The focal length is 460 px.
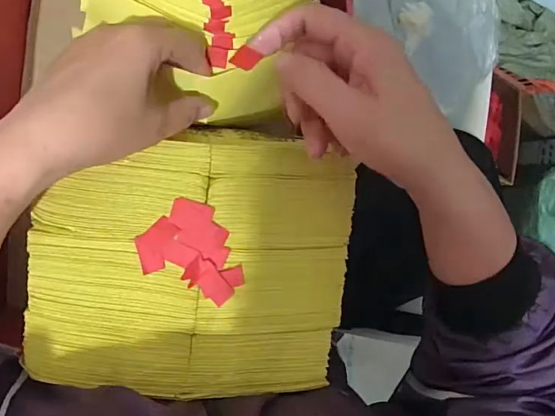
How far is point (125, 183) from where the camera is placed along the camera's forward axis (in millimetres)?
276

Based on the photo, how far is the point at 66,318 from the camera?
10.45 inches

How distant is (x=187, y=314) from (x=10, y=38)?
0.28 meters

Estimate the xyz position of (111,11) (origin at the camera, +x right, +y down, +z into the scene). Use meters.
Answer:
(-0.114, -0.147, 0.302)

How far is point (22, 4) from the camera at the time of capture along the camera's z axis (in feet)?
1.13

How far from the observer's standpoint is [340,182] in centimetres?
31.8

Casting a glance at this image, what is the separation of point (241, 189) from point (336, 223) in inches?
2.79

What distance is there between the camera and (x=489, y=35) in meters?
0.49

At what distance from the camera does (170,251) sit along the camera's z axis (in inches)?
11.26

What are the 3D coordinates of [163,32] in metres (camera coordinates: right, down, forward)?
(-0.061, -0.103, 0.247)

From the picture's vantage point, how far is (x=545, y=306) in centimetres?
27.7

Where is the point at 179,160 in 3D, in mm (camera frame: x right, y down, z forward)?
(-62, -31, 288)

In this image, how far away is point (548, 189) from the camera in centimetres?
70.7

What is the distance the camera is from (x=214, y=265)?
11.64 inches
